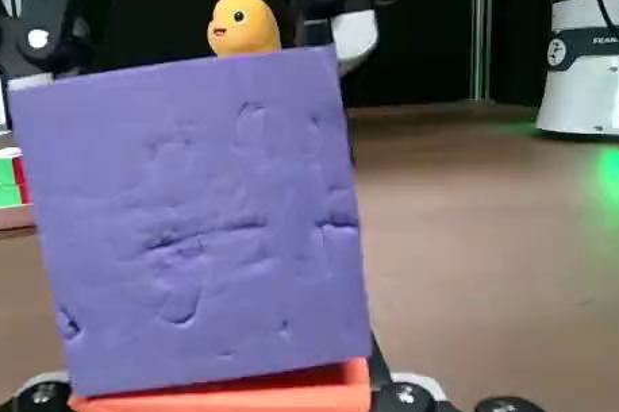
How far should the jaws open to grab the purple block located at [192, 181]? Answer in centimeters. Return JSON.
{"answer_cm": 5.5}
